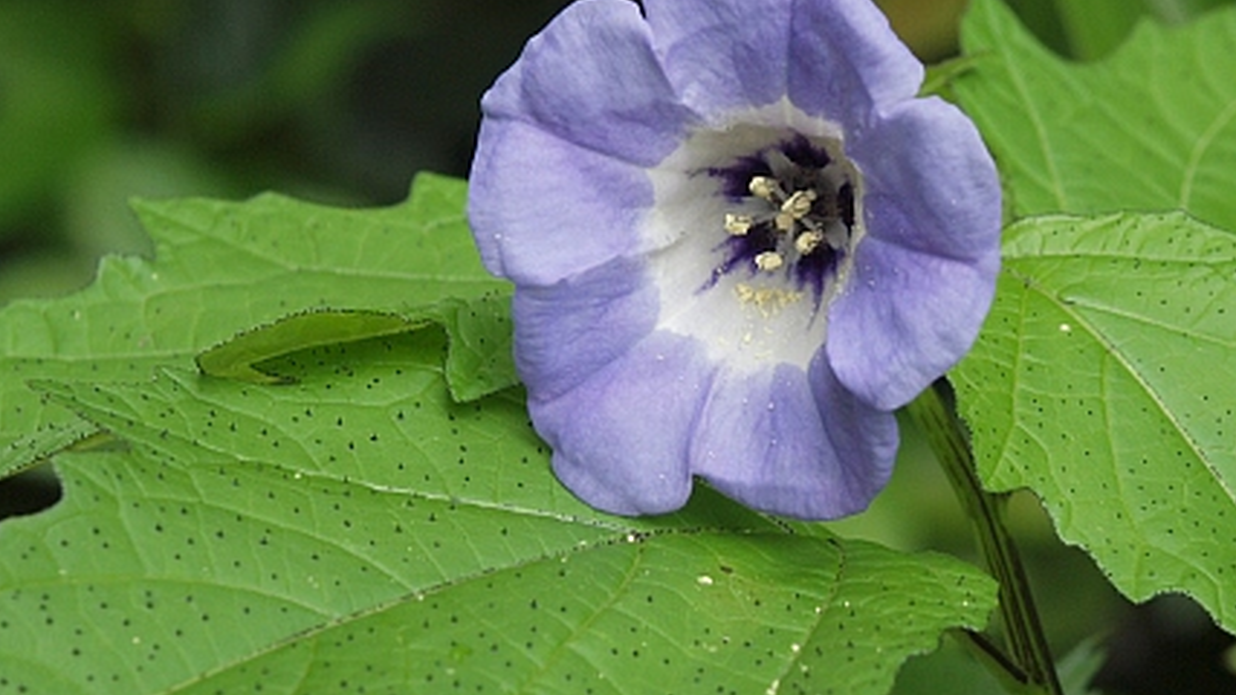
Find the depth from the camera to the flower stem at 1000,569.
222mm

